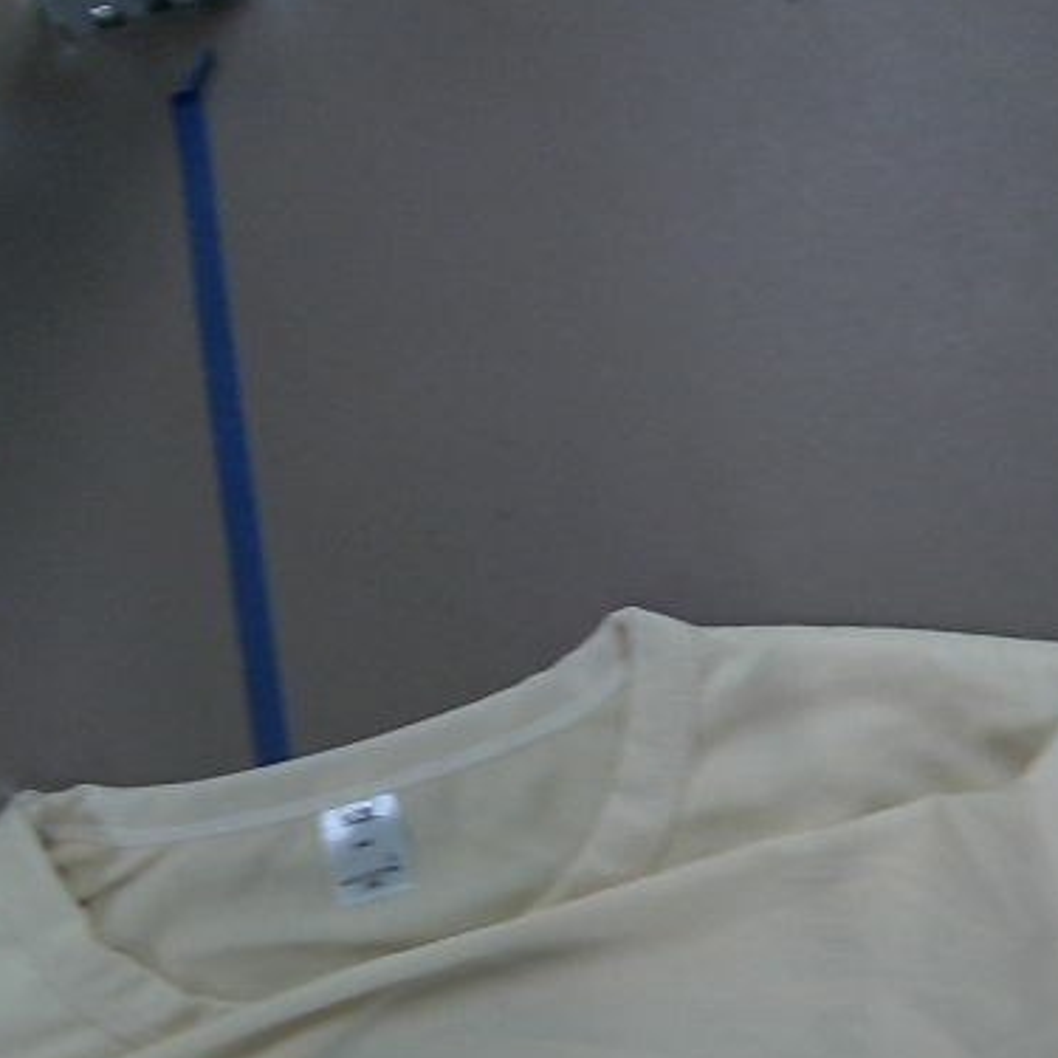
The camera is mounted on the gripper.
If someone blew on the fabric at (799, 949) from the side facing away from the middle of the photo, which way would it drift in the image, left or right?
left
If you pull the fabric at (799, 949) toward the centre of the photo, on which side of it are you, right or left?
left
